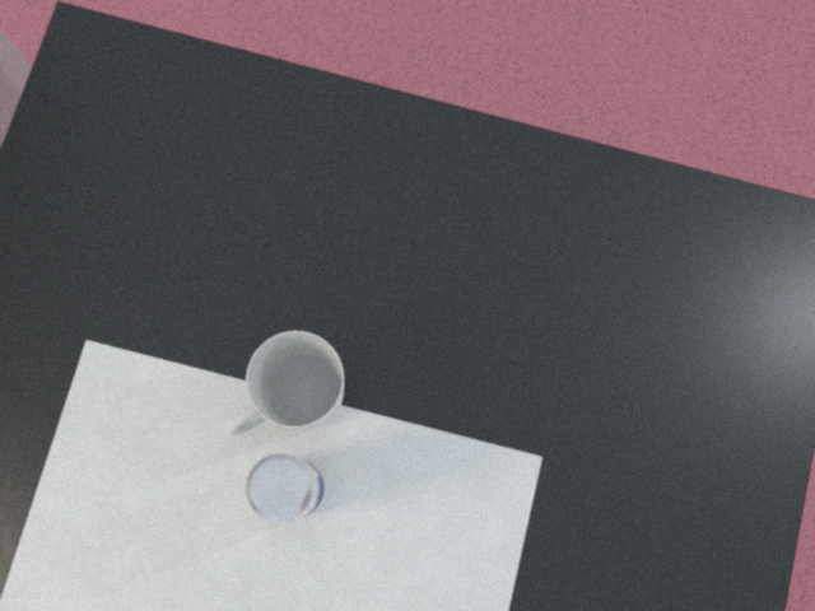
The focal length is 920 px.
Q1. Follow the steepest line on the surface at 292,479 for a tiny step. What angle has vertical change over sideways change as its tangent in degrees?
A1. 0

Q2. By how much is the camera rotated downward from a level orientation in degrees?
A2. 78

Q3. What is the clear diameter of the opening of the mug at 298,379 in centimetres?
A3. 8.0

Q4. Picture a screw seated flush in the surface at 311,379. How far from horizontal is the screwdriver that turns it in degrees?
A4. 90

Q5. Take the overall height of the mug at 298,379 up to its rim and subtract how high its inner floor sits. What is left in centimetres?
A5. 9.8

